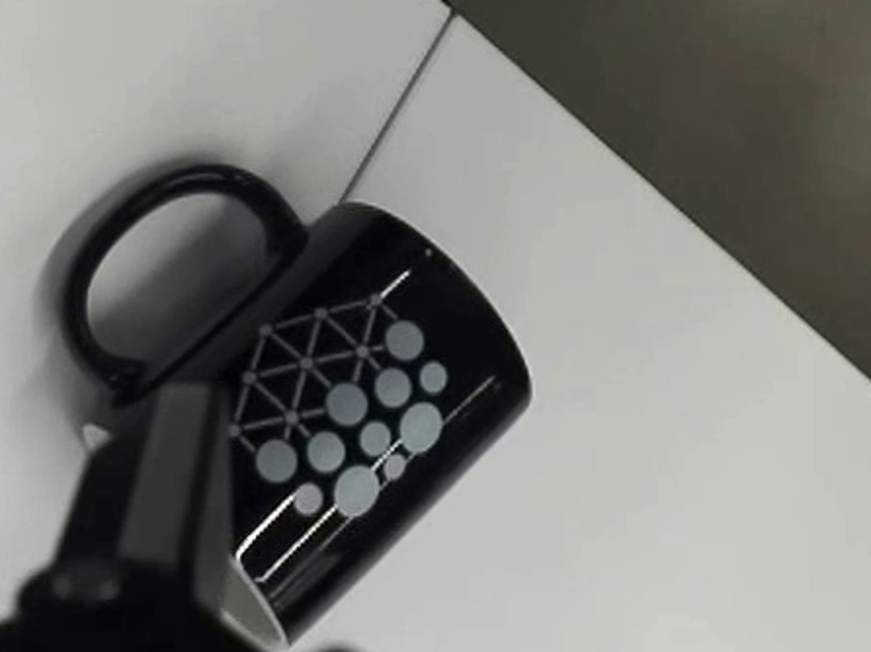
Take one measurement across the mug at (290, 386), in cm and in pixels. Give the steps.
Actual size ≈ 12.3 cm
Endpoints: (114, 206), (417, 516)
Size in pixels = √((417 − 114)² + (516 − 206)²) = 433 px
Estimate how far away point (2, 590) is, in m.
0.410
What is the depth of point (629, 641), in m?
0.526
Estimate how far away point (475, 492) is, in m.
0.486
